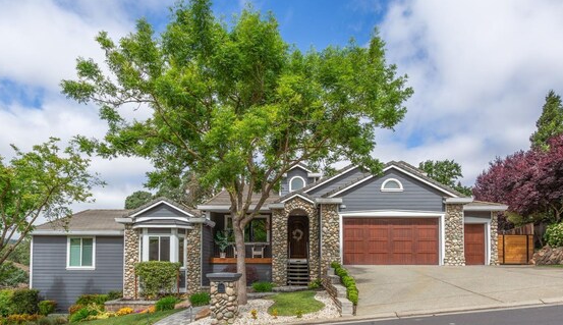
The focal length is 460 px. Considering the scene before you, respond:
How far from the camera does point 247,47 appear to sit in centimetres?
1231

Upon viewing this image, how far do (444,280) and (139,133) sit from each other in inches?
431

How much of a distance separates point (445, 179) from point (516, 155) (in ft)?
49.6

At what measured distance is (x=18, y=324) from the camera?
58.3 feet

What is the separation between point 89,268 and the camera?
70.3 feet

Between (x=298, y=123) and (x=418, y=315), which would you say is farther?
(x=298, y=123)

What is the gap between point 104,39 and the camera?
42.9 ft

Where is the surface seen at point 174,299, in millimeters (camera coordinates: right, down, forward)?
(-3896, 4977, 16895)

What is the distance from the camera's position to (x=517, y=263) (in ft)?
72.8

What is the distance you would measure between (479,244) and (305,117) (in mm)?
12638

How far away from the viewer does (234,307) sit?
11.9 metres

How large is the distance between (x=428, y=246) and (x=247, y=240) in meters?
9.26

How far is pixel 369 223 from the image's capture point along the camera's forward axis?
821 inches

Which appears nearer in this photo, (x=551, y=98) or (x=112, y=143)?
(x=112, y=143)

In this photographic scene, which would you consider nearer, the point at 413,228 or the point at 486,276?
the point at 486,276

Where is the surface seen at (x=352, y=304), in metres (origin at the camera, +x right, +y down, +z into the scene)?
(1.82, 3.62, 11.72)

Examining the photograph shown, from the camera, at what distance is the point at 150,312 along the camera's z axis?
16.4m

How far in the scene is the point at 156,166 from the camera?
1523cm

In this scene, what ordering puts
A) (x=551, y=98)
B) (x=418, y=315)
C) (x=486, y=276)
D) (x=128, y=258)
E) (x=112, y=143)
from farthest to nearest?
(x=551, y=98) → (x=128, y=258) → (x=486, y=276) → (x=112, y=143) → (x=418, y=315)

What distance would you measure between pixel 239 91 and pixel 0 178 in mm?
8436

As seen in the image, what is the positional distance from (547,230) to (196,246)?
702 inches

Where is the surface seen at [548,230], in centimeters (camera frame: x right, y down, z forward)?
(1376, 352, 2346)

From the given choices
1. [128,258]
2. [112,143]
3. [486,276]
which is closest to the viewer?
[112,143]
